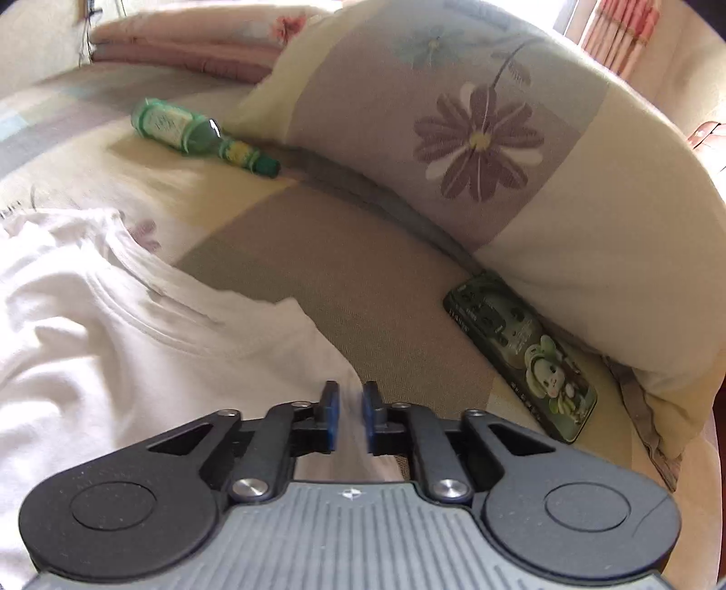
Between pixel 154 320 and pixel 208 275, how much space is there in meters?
0.06

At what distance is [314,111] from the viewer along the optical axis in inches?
11.69

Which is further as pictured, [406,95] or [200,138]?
[200,138]

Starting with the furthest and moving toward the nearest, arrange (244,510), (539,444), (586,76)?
1. (586,76)
2. (539,444)
3. (244,510)

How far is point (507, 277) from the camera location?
0.927 ft

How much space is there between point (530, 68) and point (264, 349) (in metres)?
0.32

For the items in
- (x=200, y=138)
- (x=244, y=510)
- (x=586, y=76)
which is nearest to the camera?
(x=244, y=510)

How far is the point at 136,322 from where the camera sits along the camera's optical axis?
17.3 cm

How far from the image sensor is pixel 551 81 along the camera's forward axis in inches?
8.23

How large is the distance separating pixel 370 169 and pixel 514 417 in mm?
251

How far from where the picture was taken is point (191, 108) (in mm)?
433

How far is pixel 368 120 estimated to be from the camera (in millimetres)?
276

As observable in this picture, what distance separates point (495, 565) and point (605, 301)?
0.912ft

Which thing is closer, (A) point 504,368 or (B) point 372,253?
(A) point 504,368

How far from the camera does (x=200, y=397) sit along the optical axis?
0.532 ft

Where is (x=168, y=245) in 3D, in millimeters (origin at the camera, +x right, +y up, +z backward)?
(-146, 53, -239)

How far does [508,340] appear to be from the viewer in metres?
0.25

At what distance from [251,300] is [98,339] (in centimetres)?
10.7

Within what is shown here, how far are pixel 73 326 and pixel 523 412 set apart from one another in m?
0.32

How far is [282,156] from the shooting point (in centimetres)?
34.2

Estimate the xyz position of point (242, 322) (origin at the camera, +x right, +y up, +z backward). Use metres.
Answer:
(-0.067, -0.006, -0.201)

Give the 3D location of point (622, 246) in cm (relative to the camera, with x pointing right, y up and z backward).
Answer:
(22.2, 5.4, -20.8)

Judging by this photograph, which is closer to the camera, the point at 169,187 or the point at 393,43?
the point at 393,43
